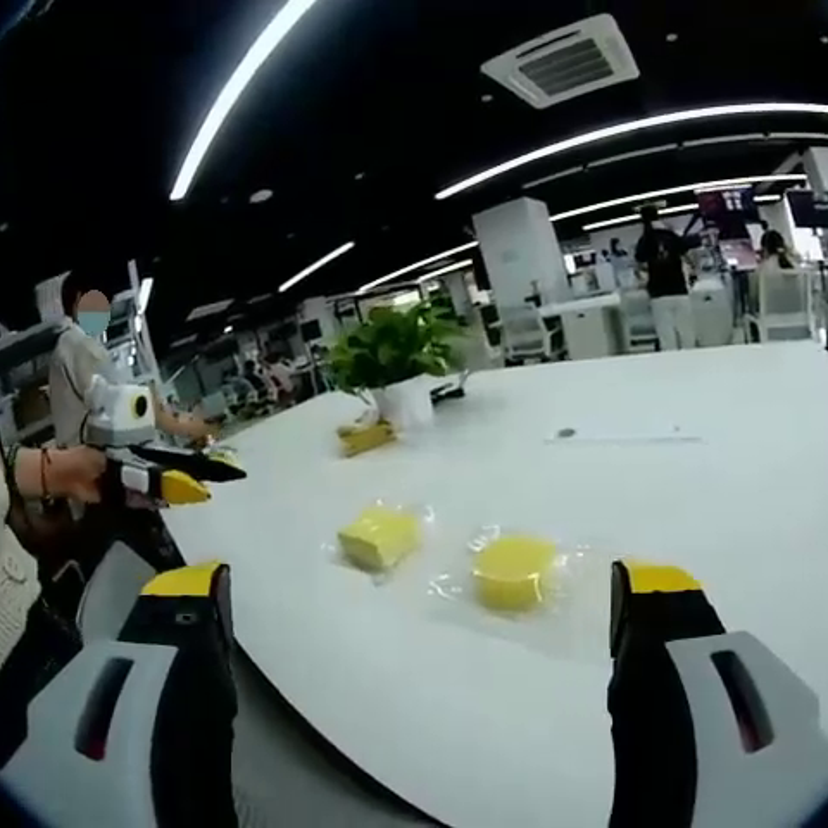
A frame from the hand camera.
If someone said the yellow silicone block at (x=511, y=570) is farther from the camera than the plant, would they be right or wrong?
Wrong
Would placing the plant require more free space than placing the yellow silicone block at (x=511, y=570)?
Yes
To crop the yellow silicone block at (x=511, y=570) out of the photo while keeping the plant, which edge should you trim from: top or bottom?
Bottom
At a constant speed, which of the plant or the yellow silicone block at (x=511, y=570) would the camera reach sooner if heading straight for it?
The yellow silicone block
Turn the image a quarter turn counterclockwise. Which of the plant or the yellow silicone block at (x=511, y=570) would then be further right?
The yellow silicone block
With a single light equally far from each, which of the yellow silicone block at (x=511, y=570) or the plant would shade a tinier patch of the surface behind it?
The yellow silicone block
